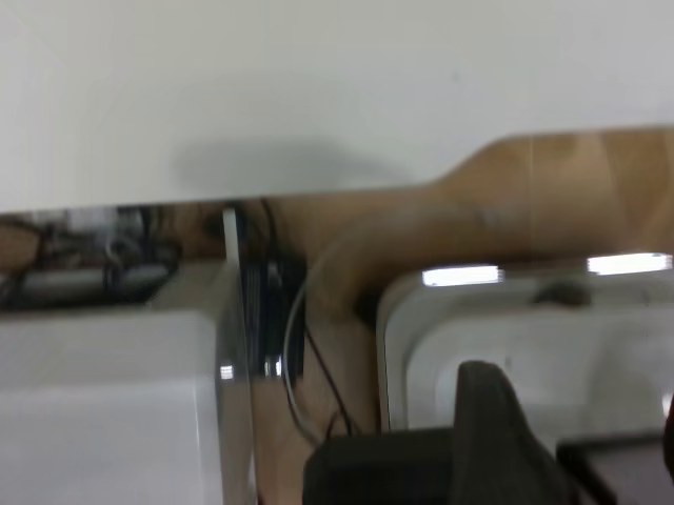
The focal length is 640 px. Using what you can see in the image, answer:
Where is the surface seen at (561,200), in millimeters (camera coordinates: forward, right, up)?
(1253, 420, 116)

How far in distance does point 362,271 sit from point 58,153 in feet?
2.900

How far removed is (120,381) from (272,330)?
0.607 meters

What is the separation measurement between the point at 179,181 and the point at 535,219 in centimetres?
98.9

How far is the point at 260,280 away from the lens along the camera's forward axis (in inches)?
47.63

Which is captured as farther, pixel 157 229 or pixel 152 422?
pixel 157 229

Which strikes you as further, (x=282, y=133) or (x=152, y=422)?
(x=152, y=422)

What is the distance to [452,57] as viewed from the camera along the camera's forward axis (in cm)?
38.0

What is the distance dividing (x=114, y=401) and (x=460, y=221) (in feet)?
2.575

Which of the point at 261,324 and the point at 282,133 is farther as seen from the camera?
the point at 261,324

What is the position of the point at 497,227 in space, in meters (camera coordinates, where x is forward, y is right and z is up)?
(1.246, 0.296, 0.063)

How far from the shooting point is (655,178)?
125.7 centimetres

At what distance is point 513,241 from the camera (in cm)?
125.5

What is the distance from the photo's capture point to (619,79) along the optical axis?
0.392 meters

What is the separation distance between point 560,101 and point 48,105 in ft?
0.976

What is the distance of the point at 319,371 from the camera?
1262 mm

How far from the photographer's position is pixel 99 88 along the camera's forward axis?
367mm

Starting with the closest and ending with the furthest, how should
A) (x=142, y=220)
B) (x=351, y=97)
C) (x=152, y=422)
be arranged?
(x=351, y=97) → (x=152, y=422) → (x=142, y=220)

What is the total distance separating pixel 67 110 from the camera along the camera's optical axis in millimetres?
368

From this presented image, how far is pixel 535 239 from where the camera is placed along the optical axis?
125.9cm

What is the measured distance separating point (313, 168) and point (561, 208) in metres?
0.974

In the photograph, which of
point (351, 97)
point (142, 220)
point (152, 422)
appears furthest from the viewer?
point (142, 220)

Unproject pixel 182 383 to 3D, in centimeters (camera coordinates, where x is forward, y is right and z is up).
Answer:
(64.2, -16.0, -12.3)
